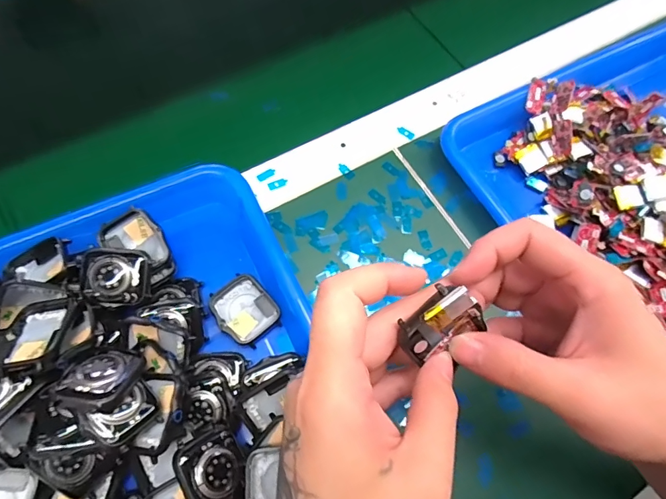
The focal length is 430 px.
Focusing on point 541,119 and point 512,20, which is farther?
point 512,20

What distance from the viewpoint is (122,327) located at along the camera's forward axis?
0.854ft

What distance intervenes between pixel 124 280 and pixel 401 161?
0.23 metres

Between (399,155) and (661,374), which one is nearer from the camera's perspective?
(661,374)

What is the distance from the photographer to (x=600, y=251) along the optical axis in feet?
1.06

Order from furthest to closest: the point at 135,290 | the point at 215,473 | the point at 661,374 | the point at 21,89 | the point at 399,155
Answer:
the point at 21,89
the point at 399,155
the point at 135,290
the point at 215,473
the point at 661,374

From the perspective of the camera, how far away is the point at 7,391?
0.24m

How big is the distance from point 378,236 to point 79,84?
0.91 meters

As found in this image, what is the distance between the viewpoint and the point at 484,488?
10.79 inches

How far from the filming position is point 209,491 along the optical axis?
0.23 m

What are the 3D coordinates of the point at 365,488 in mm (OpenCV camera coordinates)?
(11, 82, 146)

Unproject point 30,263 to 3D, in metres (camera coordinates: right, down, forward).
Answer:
(-0.206, 0.010, 0.289)

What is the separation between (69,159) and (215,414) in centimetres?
93.6

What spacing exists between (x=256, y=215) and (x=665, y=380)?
24.7 cm

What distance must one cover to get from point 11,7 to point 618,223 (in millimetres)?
1075

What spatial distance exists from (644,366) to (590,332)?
24 millimetres

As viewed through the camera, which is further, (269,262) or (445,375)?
(269,262)

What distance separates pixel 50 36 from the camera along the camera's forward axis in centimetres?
87.4

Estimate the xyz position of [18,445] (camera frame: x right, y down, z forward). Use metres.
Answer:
(-0.175, 0.109, 0.237)

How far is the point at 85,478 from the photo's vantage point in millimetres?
236

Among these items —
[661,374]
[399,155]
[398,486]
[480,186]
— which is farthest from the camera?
[399,155]

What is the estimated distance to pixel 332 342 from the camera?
0.16 meters

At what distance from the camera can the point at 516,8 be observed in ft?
3.85
